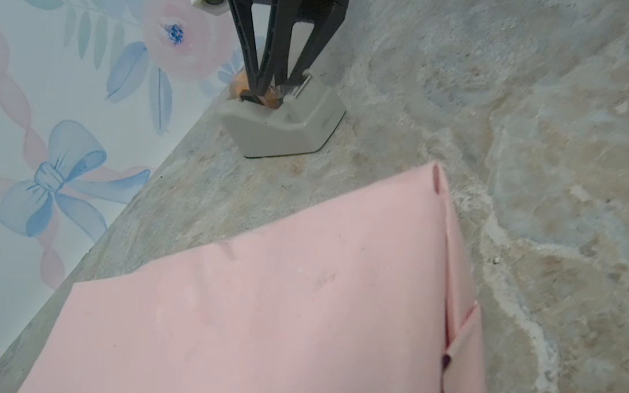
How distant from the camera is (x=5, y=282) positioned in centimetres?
46.7

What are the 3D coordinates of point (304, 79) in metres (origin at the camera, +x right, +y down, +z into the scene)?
(-0.007, -0.088, 0.344)

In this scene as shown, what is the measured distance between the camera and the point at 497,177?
0.21 meters

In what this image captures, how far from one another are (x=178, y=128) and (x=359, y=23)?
0.977ft

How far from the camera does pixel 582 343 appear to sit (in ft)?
0.44

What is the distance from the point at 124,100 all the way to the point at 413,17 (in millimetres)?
389

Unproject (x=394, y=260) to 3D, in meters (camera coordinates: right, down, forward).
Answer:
(0.021, 0.016, 0.099)

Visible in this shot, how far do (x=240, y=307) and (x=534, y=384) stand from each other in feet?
0.37

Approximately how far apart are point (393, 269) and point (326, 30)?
27.7 centimetres

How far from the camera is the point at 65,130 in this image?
0.52 m

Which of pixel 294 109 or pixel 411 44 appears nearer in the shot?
pixel 294 109

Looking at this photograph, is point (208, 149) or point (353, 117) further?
point (208, 149)

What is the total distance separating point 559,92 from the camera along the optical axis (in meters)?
0.23

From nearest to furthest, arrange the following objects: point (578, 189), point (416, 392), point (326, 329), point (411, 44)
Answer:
point (416, 392), point (326, 329), point (578, 189), point (411, 44)

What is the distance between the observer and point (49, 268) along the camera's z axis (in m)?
0.49

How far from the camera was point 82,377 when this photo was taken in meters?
0.16

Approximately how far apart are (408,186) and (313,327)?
0.05m

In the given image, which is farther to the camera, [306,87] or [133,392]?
[306,87]

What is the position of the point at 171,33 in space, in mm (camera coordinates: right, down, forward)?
(-201, -210, 605)

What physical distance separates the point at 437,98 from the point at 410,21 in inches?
5.68

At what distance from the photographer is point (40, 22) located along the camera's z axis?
50.6 centimetres

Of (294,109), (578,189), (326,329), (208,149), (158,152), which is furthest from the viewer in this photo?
(158,152)

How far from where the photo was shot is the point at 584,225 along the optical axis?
6.53 inches
